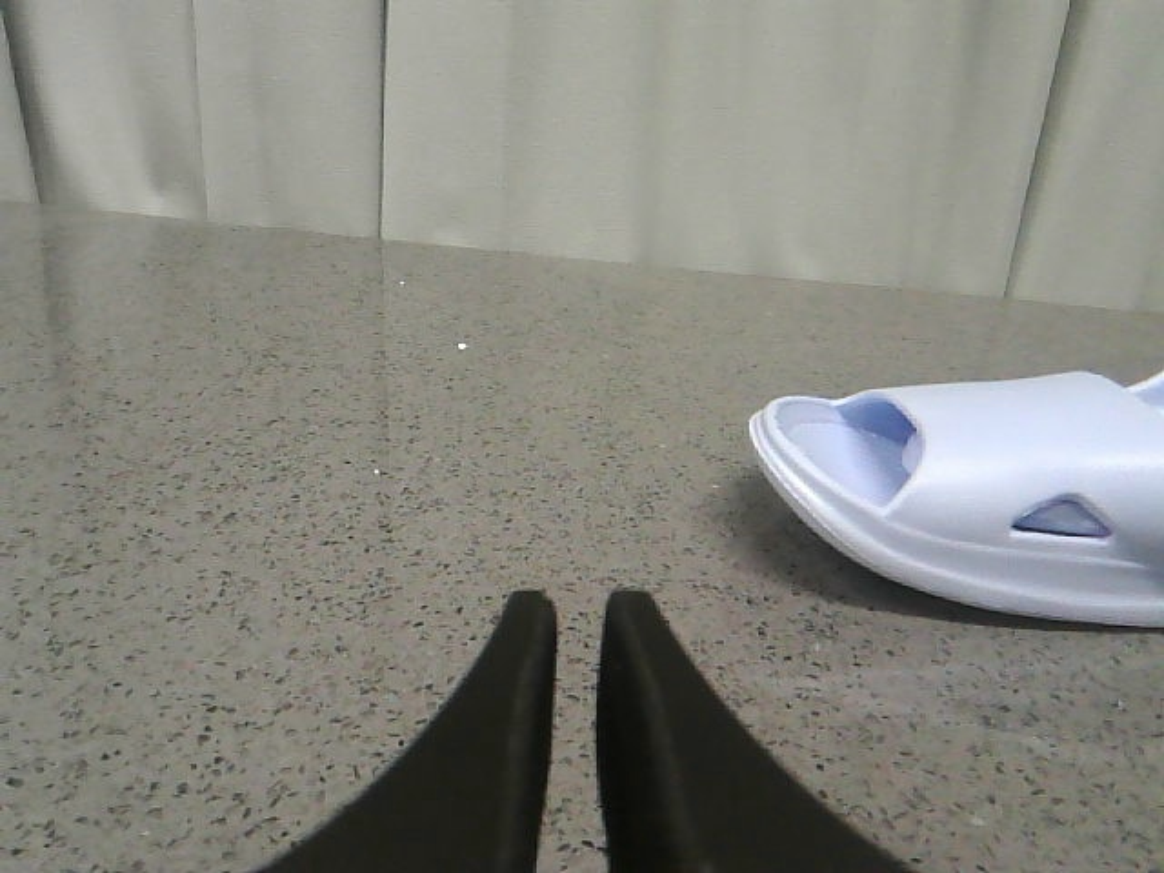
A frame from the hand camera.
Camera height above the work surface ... 16 centimeters.
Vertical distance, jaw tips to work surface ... 9 centimeters.
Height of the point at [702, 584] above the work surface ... 0 centimeters.
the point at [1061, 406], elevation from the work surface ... 6 centimeters.
